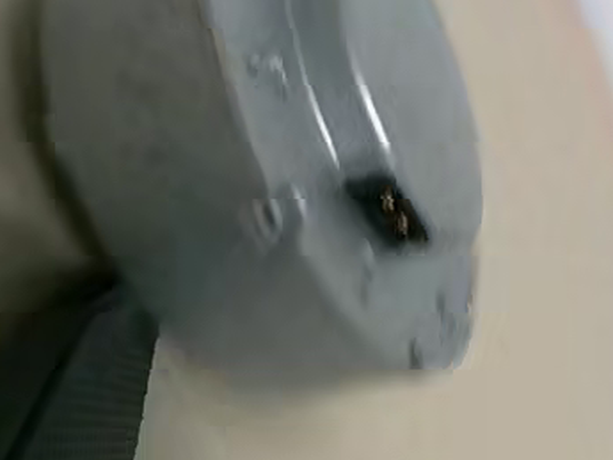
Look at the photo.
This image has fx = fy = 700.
If I'm looking through this camera, how far away is the lid seen at (x=278, y=137)?
7.7 cm

If I'm looking through this camera, how far away is the spot at pixel (x=121, y=283)?
8.8 cm

If I'm looking through this camera, how far away is the spot at pixel (x=320, y=20)?
8.1 cm

If I'm looking through this camera, how far away is the spot at pixel (x=311, y=98)?
8.2 cm

If I'm looking through this camera, how far away is the spot at pixel (x=125, y=299)?
8.4 cm

If I'm looking through this camera, how far away is the spot at pixel (x=226, y=263)?
8.2 cm

distance the lid seen at (x=278, y=137) and the spot at pixel (x=64, y=400)
3.4 cm

